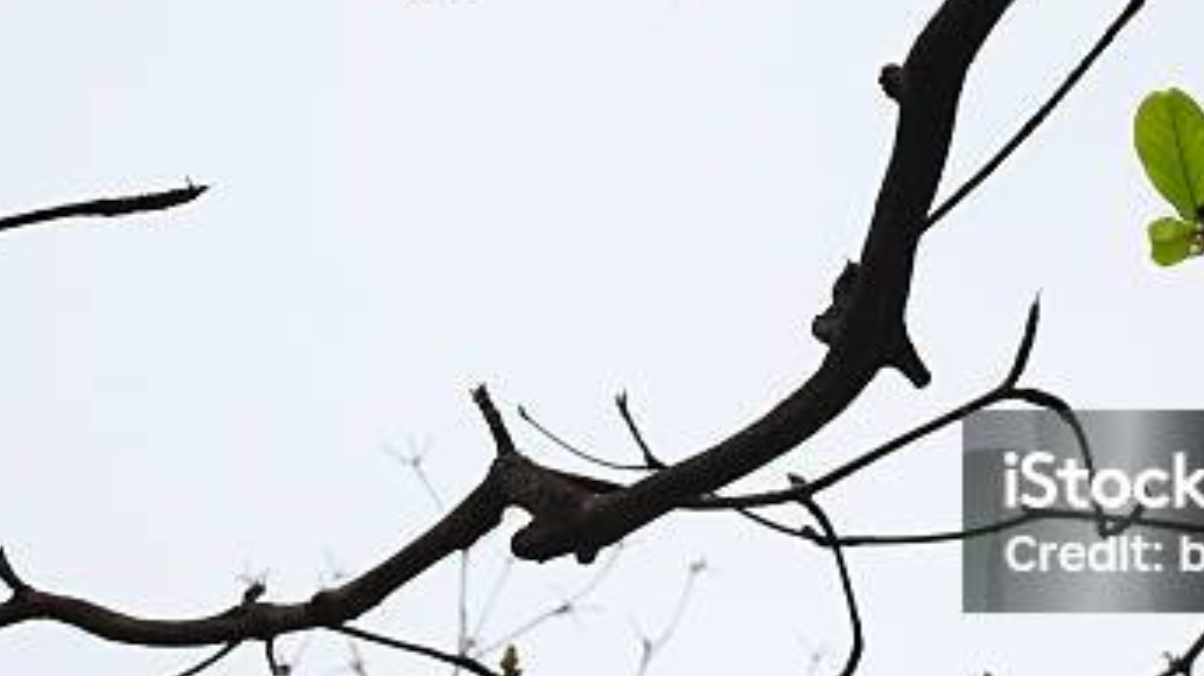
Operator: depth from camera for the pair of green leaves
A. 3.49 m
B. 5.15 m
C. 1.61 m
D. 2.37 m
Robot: D. 2.37 m
